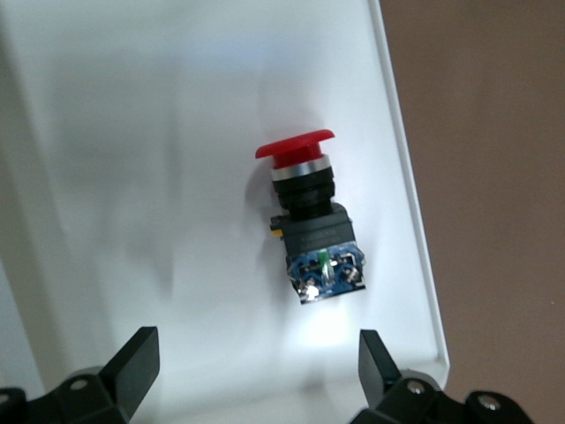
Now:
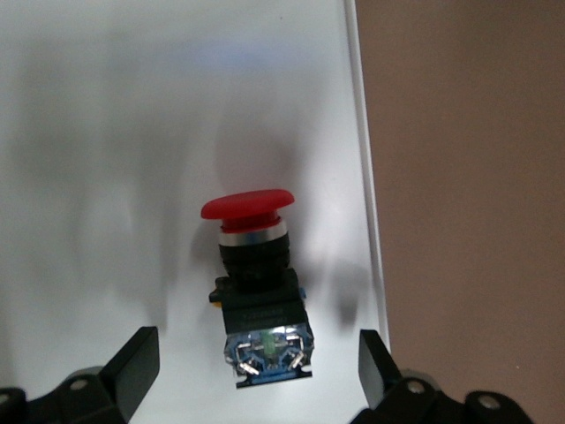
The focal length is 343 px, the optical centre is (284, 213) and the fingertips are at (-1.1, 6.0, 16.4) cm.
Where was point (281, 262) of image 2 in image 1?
[328, 190]
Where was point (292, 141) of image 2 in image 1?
[327, 89]
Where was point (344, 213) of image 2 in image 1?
[379, 148]
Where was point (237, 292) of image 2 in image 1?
[293, 220]
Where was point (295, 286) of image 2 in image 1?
[343, 211]
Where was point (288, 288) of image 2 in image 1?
[337, 213]
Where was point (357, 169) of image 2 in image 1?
[387, 108]
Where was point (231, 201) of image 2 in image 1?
[280, 142]
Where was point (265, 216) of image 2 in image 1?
[311, 150]
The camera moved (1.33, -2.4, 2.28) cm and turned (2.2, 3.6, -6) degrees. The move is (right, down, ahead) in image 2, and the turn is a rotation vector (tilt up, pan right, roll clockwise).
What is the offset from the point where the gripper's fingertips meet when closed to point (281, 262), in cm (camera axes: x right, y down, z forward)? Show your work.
Match in image 1: (328, 190)
Lens distortion: small
With the camera's turn undone = (328, 190) rotated by (-2.2, -3.6, 6) degrees = (308, 207)
Disparity in y = 207 - 262 = -55 px
Pixels from centre = 207 - 213 = -6 px
Depth = (focal length · move down - pixels from centre · move ahead) / disparity = (343 · (-2.4) - (-6) · 2.28) / (-55) = (-823.2 - (-13.68)) / (-55) = -809.52 / (-55) = 14.7 cm
Right of the camera = (x - centre x) · depth / focal length = (281 - 284) · 14.7 / 343 = -0.1 cm
Down from the camera = (y - centre y) · depth / focal length = (262 - 213) · 14.7 / 343 = 2.1 cm
Offset = (right, down, depth) - fingertips = (-0.1, 2.1, 14.7) - (-1.1, 6.0, 16.4) = (1.0, -3.9, -1.7) cm
Would the fingertips close on that exact spot? no
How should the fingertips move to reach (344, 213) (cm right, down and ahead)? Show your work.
Match in image 1: (379, 148)
Lens distortion: small
With the camera's turn undone = (379, 148) rotated by (-2.2, -3.6, 6) degrees = (361, 171)
Disparity in y = 171 - 213 = -42 px
Pixels from centre = 171 - 213 = -42 px
Depth = (focal length · move down - pixels from centre · move ahead) / disparity = (343 · (-2.4) - (-42) · 2.28) / (-42) = (-823.2 - (-95.76)) / (-42) = -727.44 / (-42) = 17.3 cm
Right of the camera = (x - centre x) · depth / focal length = (344 - 284) · 17.3 / 343 = 3.0 cm
Down from the camera = (y - centre y) · depth / focal length = (213 - 213) · 17.3 / 343 = 0.0 cm
Offset = (right, down, depth) - fingertips = (3.0, 0.0, 17.3) - (-1.1, 6.0, 16.4) = (4.1, -6.0, 0.9) cm
Would the fingertips close on that exact spot? no
